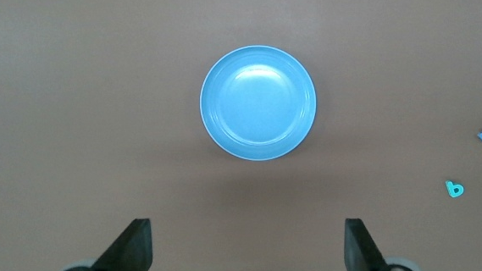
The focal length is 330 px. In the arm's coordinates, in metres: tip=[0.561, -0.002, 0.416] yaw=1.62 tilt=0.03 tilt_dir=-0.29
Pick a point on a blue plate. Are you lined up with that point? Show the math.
Blue plate: at (258, 94)
Going straight down, the gripper lands at: (266, 109)
Gap right in the picture ≈ -0.013 m
Gap up in the picture ≈ 0.026 m
Picture right, in the arm's axes = (cos(yaw), sin(yaw)) = (cos(1.62), sin(1.62)) = (-0.049, 0.999)
Picture up, in the arm's axes = (-sin(yaw), cos(yaw)) = (-0.999, -0.049)
Move = gap right × picture right + gap up × picture up = -0.013 × (-0.049, 0.999) + 0.026 × (-0.999, -0.049) = (-0.025, -0.014) m
Goal = tip + move = (0.561, -0.002) + (-0.025, -0.014) = (0.536, -0.016) m
Length of the move = √((-0.025)² + (-0.014)²) = 0.029 m
Lined up (within 0.02 m)? 0.029 ≥ 0.02, so no
